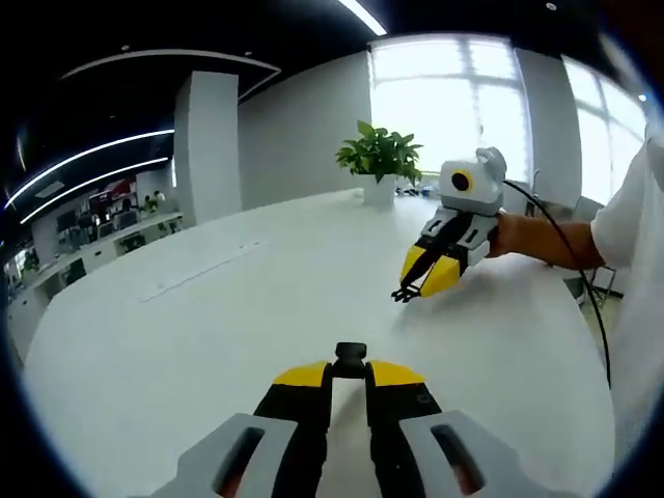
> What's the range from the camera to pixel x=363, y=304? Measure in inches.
Roughly 8.7 inches.
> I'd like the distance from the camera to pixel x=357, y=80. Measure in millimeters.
That's 1984 millimeters.
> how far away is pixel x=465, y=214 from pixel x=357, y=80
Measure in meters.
Somewhere around 2.722 meters.
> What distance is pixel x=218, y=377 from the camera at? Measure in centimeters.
It's about 12.8 centimeters away.
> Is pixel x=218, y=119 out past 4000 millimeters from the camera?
No
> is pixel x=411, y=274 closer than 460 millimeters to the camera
Yes
